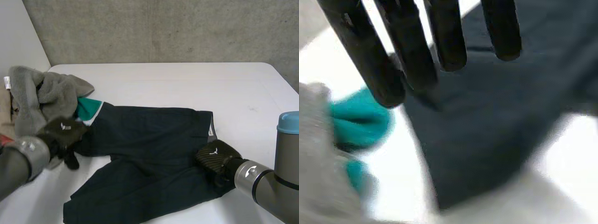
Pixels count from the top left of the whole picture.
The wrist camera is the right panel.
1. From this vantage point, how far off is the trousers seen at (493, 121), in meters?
around 0.291 meters
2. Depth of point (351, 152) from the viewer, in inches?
around 14.1 inches
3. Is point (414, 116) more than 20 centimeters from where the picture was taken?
yes
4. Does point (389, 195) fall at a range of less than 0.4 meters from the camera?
yes
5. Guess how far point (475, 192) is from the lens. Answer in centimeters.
around 24.8 centimeters
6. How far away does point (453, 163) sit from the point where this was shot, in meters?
around 0.281 meters
